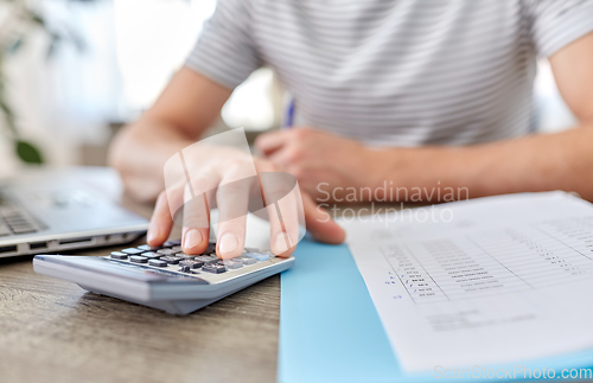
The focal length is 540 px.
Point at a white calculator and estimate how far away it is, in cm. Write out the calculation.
Location: (164, 274)
Edges: (36, 269), (285, 269)
Apparent span = 285 - 36 = 249 px
True span ≈ 17.5 cm
Depth = focal length * true span / apparent span = 540 * 17.5 / 249 = 38.0 cm
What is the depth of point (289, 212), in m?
0.481
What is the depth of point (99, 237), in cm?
51.7
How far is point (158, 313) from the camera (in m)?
0.376
